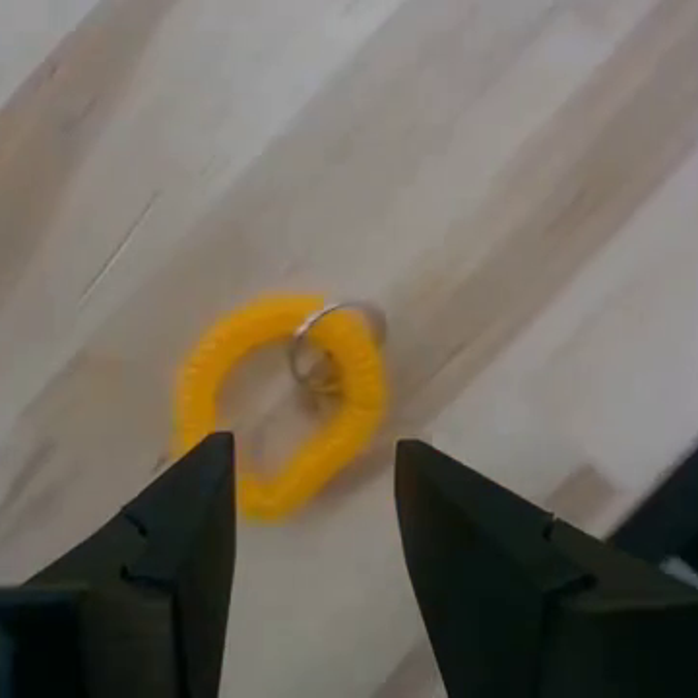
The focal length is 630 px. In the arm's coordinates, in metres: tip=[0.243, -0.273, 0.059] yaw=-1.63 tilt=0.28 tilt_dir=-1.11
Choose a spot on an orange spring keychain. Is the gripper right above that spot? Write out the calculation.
Orange spring keychain: at (282, 406)
Where the gripper would land: (247, 374)
Error right in the picture ≈ 0.010 m
Error up in the picture ≈ -0.009 m
Picture right, in the arm's axes = (cos(yaw), sin(yaw)) = (cos(-1.63), sin(-1.63)) = (-0.059, -0.998)
Picture up, in the arm's axes = (-sin(yaw), cos(yaw)) = (0.998, -0.059)
Move = error right × picture right + error up × picture up = 0.010 × (-0.059, -0.998) + (-0.009) × (0.998, -0.059) = (-0.010, -0.009) m
New position = tip + move = (0.243, -0.273) + (-0.010, -0.009) = (0.233, -0.282) m
Length of the move = √((-0.010)² + (-0.009)²) = 0.013 m
Lined up (within 0.02 m)? 0.013 < 0.02, so yes
